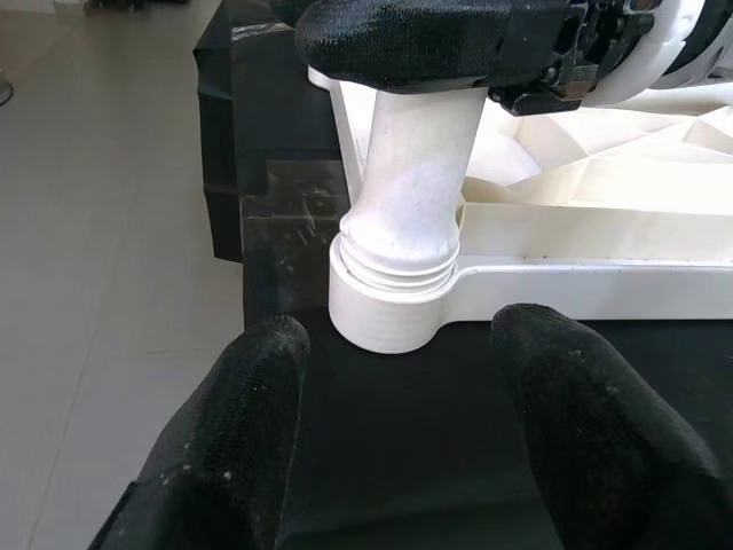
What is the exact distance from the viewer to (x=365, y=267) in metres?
0.19

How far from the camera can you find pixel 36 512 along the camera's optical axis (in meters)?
0.79

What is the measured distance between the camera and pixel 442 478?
7.09 inches

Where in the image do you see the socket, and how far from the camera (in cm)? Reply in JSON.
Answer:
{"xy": [389, 311], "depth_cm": 19.6}

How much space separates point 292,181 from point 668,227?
0.23 metres

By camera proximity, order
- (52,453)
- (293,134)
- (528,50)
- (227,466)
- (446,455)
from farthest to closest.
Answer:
(52,453)
(293,134)
(446,455)
(528,50)
(227,466)

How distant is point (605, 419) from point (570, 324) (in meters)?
0.02

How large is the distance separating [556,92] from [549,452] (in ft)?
0.32

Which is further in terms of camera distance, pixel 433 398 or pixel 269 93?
pixel 269 93

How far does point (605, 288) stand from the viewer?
22.2 cm

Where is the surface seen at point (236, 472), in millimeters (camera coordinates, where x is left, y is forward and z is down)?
(18, 61, 26)

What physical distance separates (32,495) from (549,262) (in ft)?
3.22

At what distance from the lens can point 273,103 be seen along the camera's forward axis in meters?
0.41

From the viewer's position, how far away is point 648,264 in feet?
0.74

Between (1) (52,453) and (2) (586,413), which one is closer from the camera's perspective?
(2) (586,413)

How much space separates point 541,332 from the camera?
0.278 ft

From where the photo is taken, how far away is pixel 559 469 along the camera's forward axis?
0.231 ft

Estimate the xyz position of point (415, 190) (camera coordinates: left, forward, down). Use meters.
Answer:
(-0.017, 0.169, -0.030)
